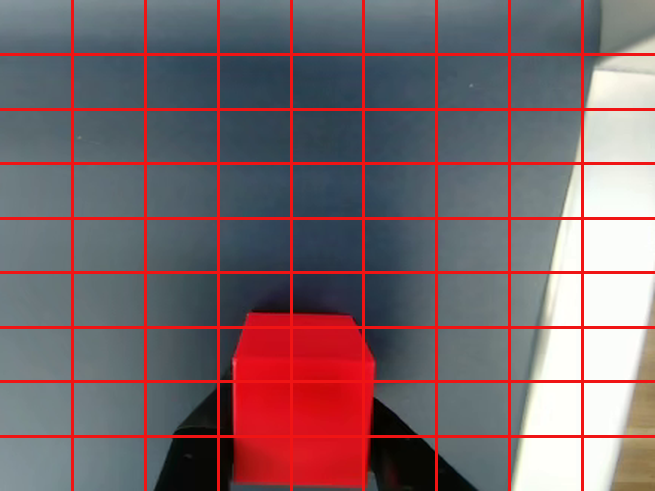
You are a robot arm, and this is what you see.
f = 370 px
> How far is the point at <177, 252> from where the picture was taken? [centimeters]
12.9 cm.
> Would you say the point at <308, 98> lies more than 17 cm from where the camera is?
Nope.
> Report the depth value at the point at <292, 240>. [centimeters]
13.4 cm.
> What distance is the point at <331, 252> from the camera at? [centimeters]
13.7 cm.
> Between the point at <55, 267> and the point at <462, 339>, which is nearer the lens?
The point at <55, 267>.
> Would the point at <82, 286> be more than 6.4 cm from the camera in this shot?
Yep.
